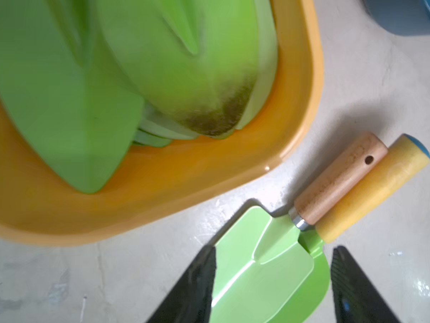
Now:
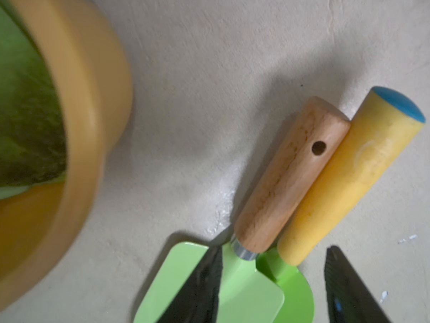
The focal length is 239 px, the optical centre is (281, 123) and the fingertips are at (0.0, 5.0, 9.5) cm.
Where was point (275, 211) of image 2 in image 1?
[331, 194]
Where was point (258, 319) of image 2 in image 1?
[290, 279]
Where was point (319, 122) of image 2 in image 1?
[373, 144]
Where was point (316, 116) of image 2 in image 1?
[371, 140]
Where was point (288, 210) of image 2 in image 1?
[338, 197]
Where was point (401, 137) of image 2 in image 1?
[417, 165]
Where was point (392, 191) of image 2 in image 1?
[392, 212]
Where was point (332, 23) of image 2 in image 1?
[381, 91]
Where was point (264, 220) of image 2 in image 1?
[322, 200]
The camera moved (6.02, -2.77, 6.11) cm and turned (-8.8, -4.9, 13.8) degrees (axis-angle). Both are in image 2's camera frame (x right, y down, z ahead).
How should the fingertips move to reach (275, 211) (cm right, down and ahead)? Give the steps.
Same point in image 1: (331, 194)
Lens distortion: small
Corrected for the turn = (331, 194) rotated by (8.8, 4.9, -13.8) degrees = (362, 141)
Parallax in x = 362 - 275 = 87 px
Pixels from centre = 362 - 281 = 81 px
Depth = (focal length × move right - pixels from centre × move ahead) / parallax = (239 × 6.02 - 81 × 6.11) / 87 = (1438.78 - 494.91) / 87 = 943.87 / 87 = 10.8 cm
Right of the camera ≈ -0.3 cm
Down from the camera ≈ 3.7 cm
Offset = (right, down, depth) - fingertips = (-0.3, 3.7, 10.8) - (0.0, 5.0, 9.5) = (-0.3, -1.3, 1.3) cm
Would closing now pinch that exact spot? no
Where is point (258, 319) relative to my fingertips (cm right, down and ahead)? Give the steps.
Same point in image 1: (290, 279)
Lens distortion: small
Corrected for the turn = (290, 279) rotated by (8.8, 4.9, -13.8) degrees = (339, 225)
Parallax in y = 225 - 319 = -94 px
Pixels from centre = 225 - 123 = 102 px
Depth = (focal length × move down - pixels from centre × move ahead) / parallax = (239 × (-2.77) - 102 × 6.11) / (-94) = (-662.03 - 623.22) / (-94) = -1285.25 / (-94) = 13.7 cm
Right of the camera ≈ -1.3 cm
Down from the camera ≈ 10.5 cm
Offset = (right, down, depth) - fingertips = (-1.3, 10.5, 13.7) - (0.0, 5.0, 9.5) = (-1.3, 5.5, 4.2) cm
Would closing now pinch that exact spot? no
